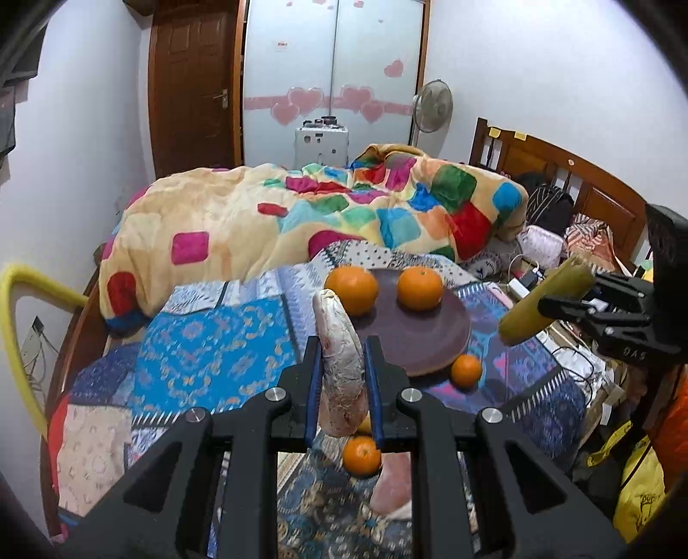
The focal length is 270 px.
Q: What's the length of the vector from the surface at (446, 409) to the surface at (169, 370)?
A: 30.5 centimetres
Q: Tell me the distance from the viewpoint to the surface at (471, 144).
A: 154.7 centimetres
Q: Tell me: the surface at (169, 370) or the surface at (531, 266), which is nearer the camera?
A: the surface at (169, 370)
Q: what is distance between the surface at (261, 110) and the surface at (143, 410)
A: 203.5 centimetres
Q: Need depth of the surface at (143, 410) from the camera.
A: 19.7 centimetres
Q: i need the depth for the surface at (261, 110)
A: 162.3 centimetres
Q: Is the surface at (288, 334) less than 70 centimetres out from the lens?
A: yes
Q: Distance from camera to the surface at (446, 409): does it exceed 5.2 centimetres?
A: yes
